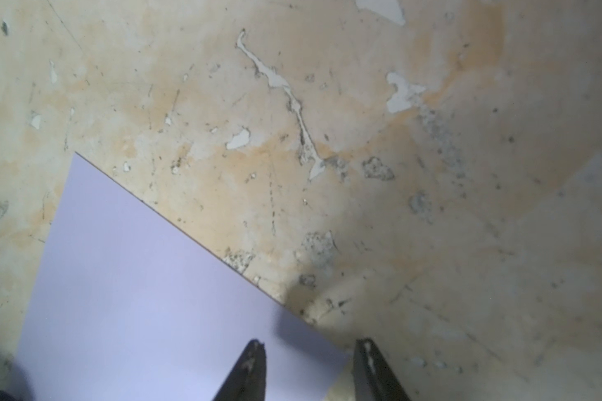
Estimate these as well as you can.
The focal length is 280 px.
<question>Moving forward 3.8 cm along where it's aimed, does the hand stay short of the purple paper at pixel (145,319)? Return a boolean.</question>
<answer>False</answer>
<question>In which direction and by how much should the end effector translate sideways to align with the purple paper at pixel (145,319), in centimetres? No need to be exact.</question>
<answer>Left: 7 cm.</answer>
